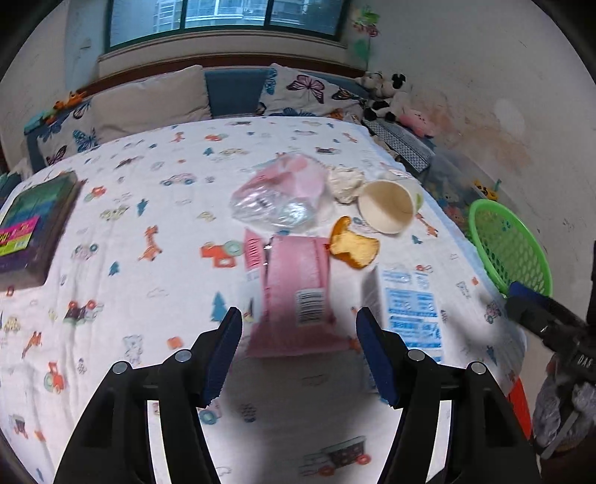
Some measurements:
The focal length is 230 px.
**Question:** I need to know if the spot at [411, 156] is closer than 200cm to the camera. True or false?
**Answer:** true

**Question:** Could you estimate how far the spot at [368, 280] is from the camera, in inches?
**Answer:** About 8.2in from the camera.

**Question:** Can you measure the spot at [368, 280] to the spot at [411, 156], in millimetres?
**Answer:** It's about 1036mm.

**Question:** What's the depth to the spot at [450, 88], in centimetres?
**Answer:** The spot at [450, 88] sits about 77.3cm away.

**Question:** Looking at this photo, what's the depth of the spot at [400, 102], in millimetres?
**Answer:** The depth is 1003mm.

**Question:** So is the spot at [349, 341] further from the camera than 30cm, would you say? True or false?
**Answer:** false

